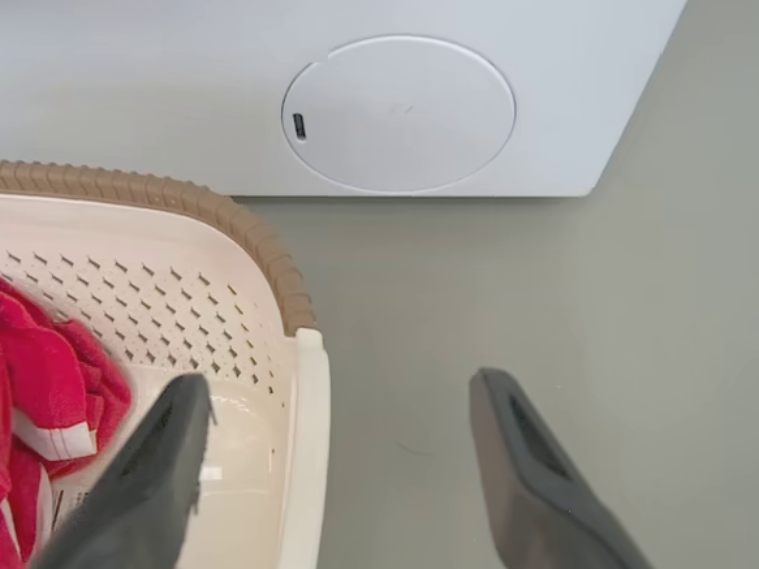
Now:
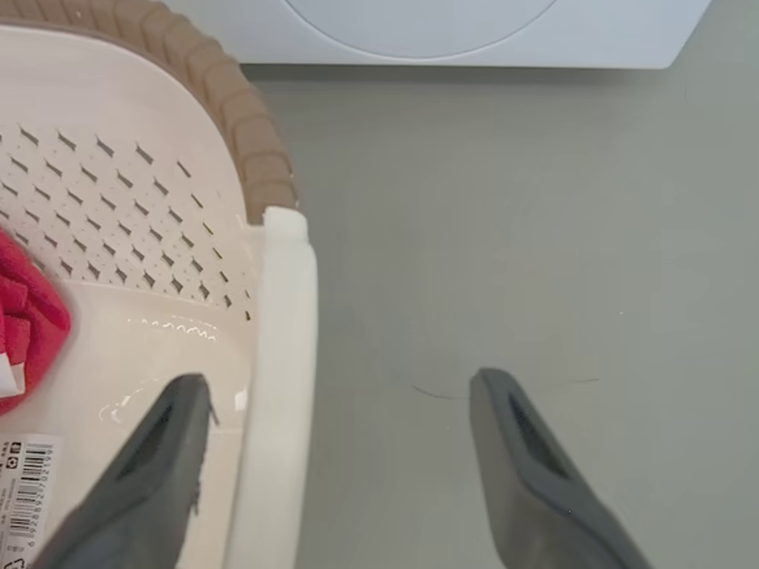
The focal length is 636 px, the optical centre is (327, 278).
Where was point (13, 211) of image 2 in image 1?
[95, 314]
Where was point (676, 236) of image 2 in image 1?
[600, 321]
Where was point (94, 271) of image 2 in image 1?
[151, 357]
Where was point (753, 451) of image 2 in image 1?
[665, 490]
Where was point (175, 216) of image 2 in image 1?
[220, 319]
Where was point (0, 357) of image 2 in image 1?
[82, 425]
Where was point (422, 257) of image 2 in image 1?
[403, 341]
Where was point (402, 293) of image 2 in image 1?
[388, 370]
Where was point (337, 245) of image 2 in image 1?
[337, 333]
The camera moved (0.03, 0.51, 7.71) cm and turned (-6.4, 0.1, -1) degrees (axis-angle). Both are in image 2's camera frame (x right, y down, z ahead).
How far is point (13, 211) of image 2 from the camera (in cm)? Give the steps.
In image 1: (95, 314)
Lens distortion: small
Corrected for the turn = (95, 314) rotated by (6.4, -0.1, 1) degrees = (94, 239)
Shift in x = 94 - 13 = 81 px
Pixels from centre = 94 - 327 = -233 px
Depth = (focal length × move right - pixels from centre × move ahead) / shift = (636 × 0.03 - (-233) × 7.71) / 81 = (19.08 - (-1796.43)) / 81 = 1815.51 / 81 = 22.4 cm
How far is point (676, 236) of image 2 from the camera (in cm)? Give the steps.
In image 1: (600, 321)
Lens distortion: small
Corrected for the turn = (600, 321) rotated by (6.4, -0.1, 1) degrees = (598, 255)
Shift in x = 598 - 676 = -78 px
Pixels from centre = 598 - 327 = 271 px
Depth = (focal length × move right - pixels from centre × move ahead) / shift = (636 × 0.03 - 271 × 7.71) / (-78) = (19.08 - 2089.41) / (-78) = -2070.33 / (-78) = 26.5 cm
